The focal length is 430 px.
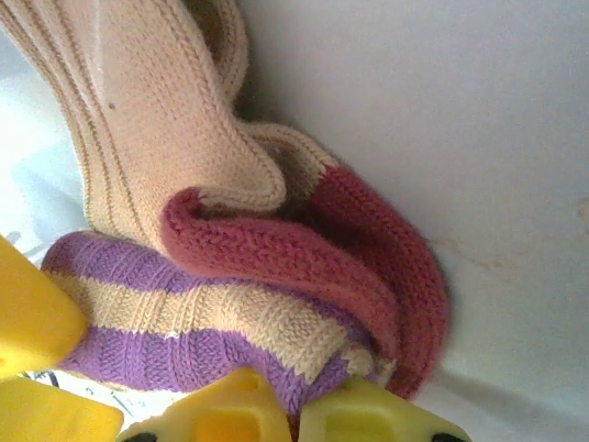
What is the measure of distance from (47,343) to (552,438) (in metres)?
0.100

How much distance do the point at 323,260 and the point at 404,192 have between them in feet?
0.057

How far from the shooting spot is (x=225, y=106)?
0.235 feet

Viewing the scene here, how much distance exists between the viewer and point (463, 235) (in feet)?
0.224

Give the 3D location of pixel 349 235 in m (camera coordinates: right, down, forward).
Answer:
(0.010, 0.003, 0.078)

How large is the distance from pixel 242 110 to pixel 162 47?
0.77 inches

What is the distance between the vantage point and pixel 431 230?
7.2 cm

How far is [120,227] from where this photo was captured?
9.8 cm

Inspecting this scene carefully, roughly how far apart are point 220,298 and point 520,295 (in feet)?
0.167

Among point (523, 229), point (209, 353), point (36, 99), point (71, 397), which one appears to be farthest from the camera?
point (36, 99)

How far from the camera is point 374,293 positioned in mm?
73

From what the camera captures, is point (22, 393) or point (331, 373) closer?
point (331, 373)

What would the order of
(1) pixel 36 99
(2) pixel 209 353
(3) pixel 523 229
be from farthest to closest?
1. (1) pixel 36 99
2. (2) pixel 209 353
3. (3) pixel 523 229

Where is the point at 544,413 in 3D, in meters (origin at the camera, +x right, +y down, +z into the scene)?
(0.045, 0.034, 0.076)

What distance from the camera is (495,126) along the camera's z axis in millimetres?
57

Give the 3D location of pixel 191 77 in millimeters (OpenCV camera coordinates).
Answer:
(-17, -23, 70)

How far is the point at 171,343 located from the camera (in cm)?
8.4

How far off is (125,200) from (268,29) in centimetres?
4.8

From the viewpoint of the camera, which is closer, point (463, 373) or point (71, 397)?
point (463, 373)

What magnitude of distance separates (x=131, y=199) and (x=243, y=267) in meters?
0.035

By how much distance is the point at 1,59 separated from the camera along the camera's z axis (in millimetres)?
154

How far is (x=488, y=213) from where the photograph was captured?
6.4cm
